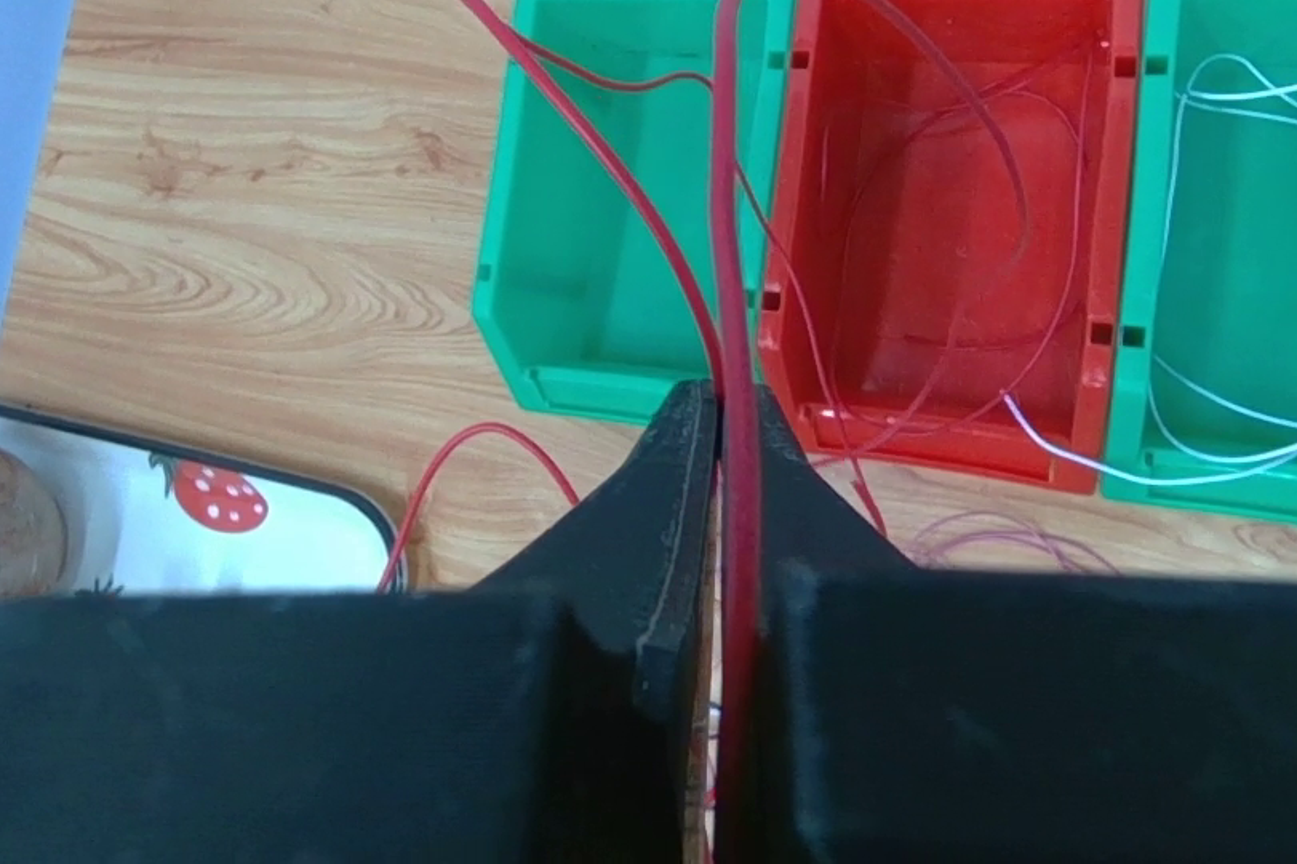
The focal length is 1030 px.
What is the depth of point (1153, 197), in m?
0.329
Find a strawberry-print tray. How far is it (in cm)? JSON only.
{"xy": [192, 522], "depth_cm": 54.7}
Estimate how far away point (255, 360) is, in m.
0.550
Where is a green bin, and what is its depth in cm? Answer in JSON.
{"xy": [1273, 309], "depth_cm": 38.2}
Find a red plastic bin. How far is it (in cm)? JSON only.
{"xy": [896, 221], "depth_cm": 43.5}
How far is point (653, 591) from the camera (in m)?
0.074
